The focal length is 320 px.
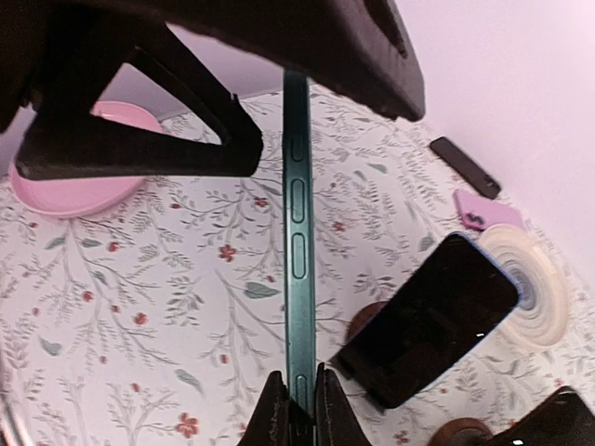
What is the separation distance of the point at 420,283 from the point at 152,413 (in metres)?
0.225

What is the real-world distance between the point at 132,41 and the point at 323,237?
0.280 m

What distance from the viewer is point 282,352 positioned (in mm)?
252

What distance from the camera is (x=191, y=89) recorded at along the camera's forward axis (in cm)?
9.4

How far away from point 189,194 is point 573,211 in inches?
22.70

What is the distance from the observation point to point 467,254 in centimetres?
18.9

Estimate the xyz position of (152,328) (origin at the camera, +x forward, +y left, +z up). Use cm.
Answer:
(23.8, 12.4, -9.1)

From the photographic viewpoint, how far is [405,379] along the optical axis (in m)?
0.214

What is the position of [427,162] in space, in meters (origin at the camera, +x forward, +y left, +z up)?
(0.473, -0.205, 0.094)

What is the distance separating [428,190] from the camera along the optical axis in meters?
0.428

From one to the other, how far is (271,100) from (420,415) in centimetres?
46.9

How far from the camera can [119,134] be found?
7.6cm

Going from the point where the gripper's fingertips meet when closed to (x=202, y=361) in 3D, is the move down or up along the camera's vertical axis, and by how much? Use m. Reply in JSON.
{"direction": "down", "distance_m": 0.062}

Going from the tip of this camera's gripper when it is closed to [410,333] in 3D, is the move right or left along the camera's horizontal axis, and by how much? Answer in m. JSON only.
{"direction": "right", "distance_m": 0.080}

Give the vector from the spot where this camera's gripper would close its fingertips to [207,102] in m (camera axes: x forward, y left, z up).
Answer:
(0.004, 0.032, 0.092)

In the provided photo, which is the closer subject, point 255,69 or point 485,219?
point 485,219

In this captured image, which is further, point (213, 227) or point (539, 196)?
point (539, 196)

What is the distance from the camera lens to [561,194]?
0.398 metres

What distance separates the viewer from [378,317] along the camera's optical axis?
224 millimetres

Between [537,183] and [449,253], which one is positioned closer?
[449,253]

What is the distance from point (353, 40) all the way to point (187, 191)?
32.9cm

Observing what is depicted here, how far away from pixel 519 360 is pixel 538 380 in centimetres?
4.3

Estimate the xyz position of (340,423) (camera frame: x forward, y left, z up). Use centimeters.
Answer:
(6.3, -1.0, -4.7)

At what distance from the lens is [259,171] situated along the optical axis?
1.240 feet

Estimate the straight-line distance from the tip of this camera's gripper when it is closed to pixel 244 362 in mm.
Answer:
167

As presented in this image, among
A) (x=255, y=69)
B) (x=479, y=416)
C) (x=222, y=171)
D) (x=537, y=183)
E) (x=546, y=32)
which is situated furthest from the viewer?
(x=255, y=69)

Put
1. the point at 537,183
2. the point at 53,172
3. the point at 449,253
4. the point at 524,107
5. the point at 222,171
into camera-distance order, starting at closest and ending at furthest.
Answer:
the point at 53,172, the point at 222,171, the point at 449,253, the point at 524,107, the point at 537,183
